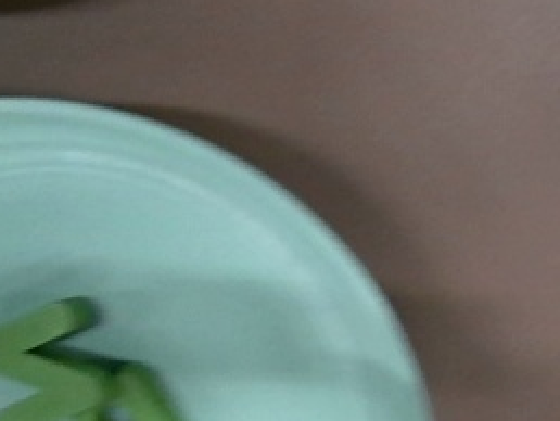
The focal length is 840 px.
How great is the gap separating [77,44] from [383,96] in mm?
80

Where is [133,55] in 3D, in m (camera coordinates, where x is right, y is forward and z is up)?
(-0.038, 0.220, 0.040)

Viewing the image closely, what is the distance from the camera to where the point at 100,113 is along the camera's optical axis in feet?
0.648

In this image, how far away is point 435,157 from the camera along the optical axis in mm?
218

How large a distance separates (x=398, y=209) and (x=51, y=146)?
0.296 ft

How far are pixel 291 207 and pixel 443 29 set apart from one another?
60mm

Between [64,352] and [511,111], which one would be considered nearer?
[511,111]

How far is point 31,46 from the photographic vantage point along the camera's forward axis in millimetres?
222

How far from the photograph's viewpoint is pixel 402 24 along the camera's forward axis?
0.210m

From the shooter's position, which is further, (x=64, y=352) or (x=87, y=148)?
(x=64, y=352)

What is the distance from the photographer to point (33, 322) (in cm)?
22.6

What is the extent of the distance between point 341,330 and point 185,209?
5.1cm

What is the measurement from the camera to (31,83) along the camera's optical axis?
8.84 inches

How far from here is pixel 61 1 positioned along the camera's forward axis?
0.218 metres

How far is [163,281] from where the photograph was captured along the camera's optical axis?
0.750 feet

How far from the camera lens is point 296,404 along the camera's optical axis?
0.234m

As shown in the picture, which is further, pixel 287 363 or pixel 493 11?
pixel 287 363

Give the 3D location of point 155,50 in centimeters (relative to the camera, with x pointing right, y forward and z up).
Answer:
(-3.2, 21.9, 4.1)

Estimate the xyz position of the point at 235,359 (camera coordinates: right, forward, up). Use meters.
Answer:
(-0.012, 0.233, -0.040)

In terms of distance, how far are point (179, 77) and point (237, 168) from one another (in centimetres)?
3.7
